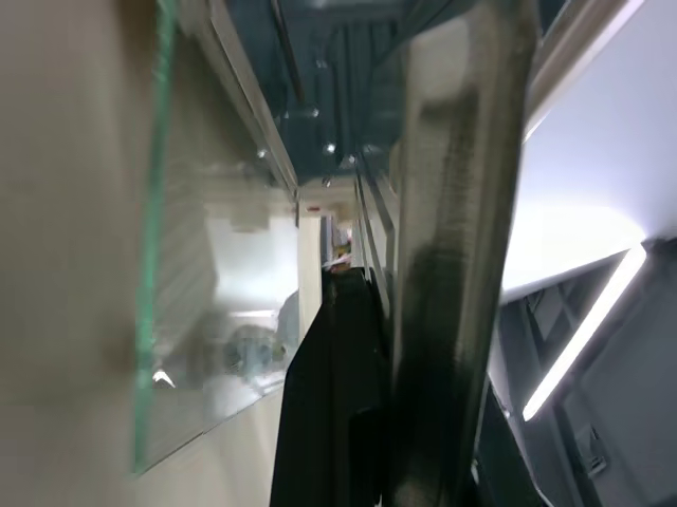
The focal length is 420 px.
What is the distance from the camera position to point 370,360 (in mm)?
64

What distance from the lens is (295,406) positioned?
0.06 meters
